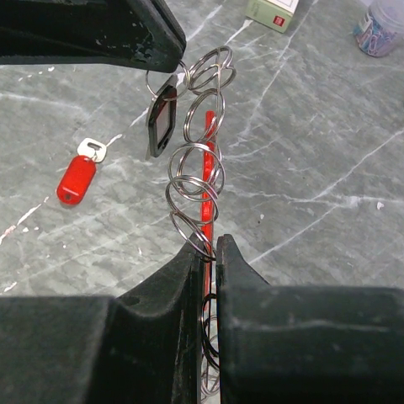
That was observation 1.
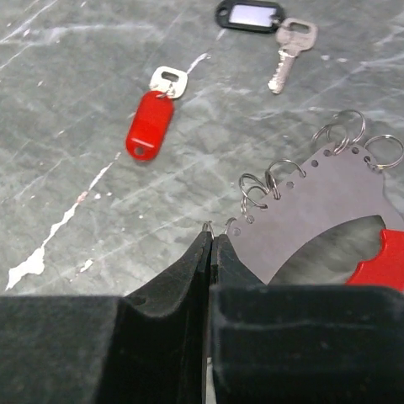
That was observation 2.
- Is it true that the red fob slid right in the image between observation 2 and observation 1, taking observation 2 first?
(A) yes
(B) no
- B
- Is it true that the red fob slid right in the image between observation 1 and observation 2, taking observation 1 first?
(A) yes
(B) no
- A
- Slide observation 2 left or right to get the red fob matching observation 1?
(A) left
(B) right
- A
